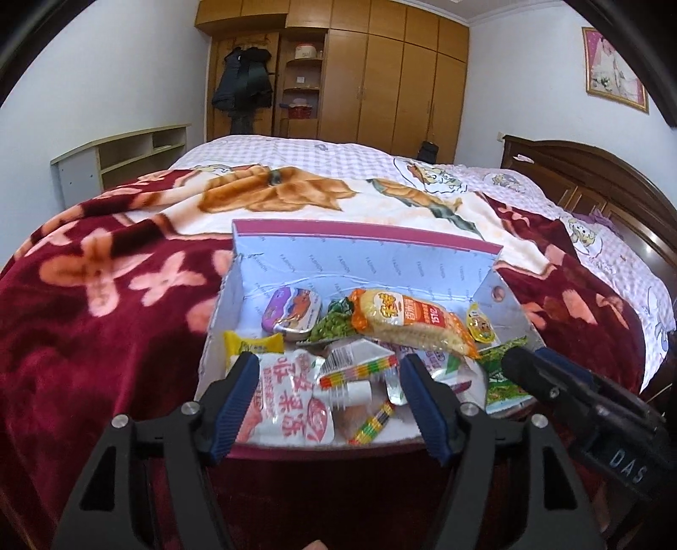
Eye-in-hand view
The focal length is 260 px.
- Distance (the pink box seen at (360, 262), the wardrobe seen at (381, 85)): 2796mm.
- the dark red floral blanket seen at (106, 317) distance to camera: 193mm.
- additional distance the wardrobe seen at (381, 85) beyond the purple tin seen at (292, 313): 1805mm.
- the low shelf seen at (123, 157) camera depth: 986mm.
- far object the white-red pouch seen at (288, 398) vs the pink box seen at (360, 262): The pink box.
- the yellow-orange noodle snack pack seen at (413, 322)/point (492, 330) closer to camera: The yellow-orange noodle snack pack seen at (413, 322).
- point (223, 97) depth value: 2215mm.
